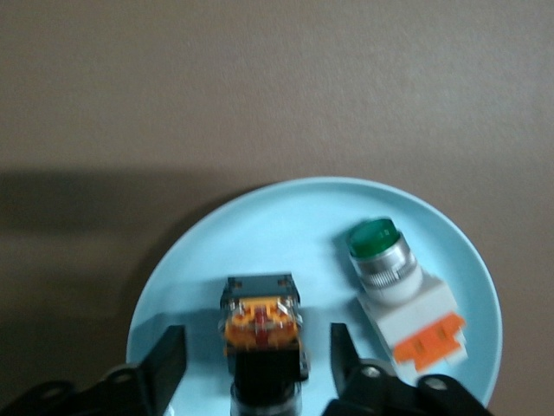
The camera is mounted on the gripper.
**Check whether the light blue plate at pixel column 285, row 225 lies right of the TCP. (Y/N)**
Y

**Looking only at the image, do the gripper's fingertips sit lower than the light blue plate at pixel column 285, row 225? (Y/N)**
Y

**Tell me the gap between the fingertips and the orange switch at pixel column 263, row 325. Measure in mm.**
28

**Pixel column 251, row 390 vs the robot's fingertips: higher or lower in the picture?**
lower

